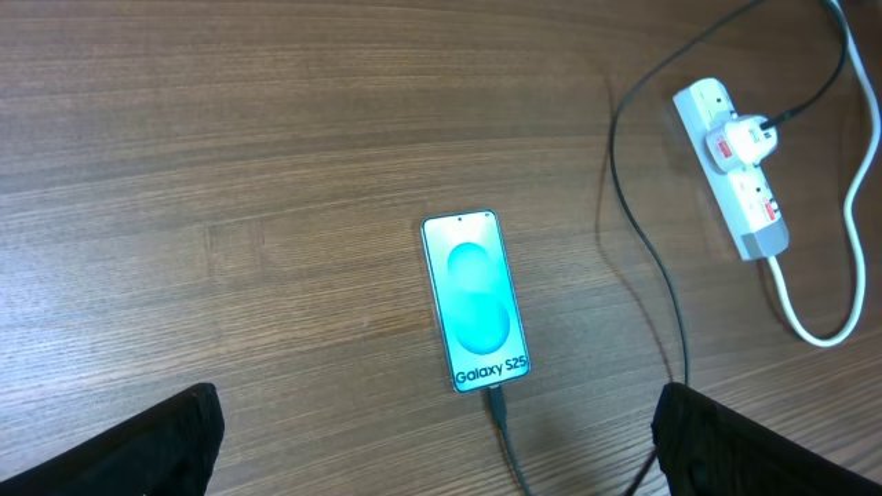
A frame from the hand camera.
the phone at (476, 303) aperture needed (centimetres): 7.0
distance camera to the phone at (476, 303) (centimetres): 37.7
